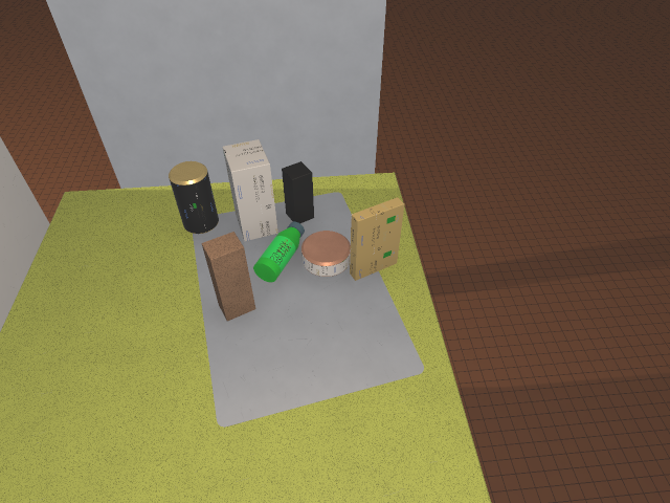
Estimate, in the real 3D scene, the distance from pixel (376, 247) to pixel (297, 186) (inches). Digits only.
7.3
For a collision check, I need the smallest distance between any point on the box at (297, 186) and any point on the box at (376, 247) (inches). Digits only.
6.1
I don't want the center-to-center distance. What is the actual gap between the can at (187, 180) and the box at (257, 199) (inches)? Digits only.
1.3
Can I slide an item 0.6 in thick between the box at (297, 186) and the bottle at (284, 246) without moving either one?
Yes
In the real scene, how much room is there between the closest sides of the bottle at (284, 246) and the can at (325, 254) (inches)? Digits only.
0.3
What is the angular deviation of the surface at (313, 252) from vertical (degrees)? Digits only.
89
